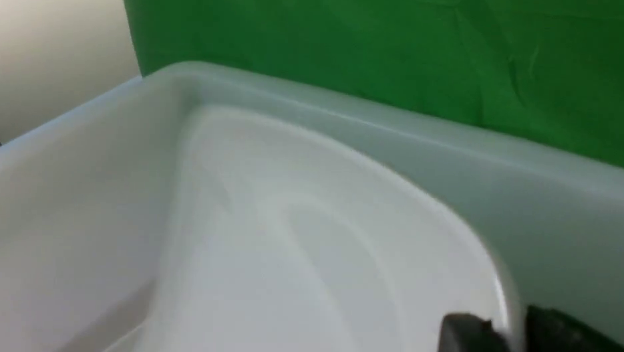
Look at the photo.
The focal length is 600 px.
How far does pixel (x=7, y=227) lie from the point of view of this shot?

Roughly 37.2 centimetres

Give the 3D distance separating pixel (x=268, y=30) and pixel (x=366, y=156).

Roughly 12.5 centimetres

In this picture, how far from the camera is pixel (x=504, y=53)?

Roughly 31.1 centimetres

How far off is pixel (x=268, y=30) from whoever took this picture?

Roughly 41.5 centimetres

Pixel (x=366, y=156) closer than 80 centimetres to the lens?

Yes

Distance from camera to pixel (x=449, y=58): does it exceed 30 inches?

No

